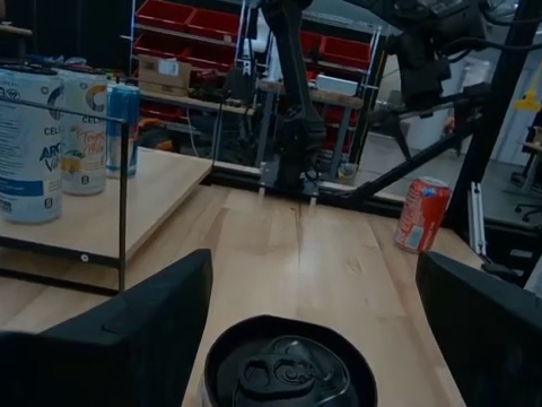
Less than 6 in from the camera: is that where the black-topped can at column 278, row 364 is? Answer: Yes
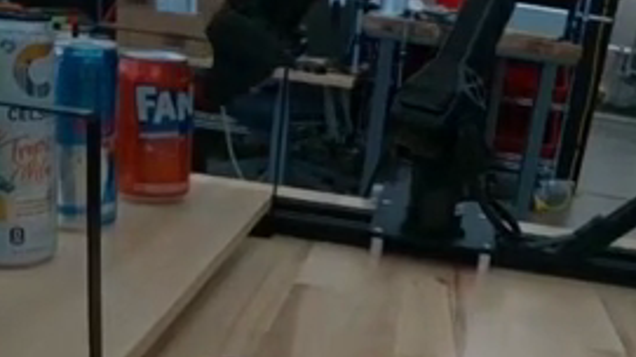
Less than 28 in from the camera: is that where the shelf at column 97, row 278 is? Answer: Yes
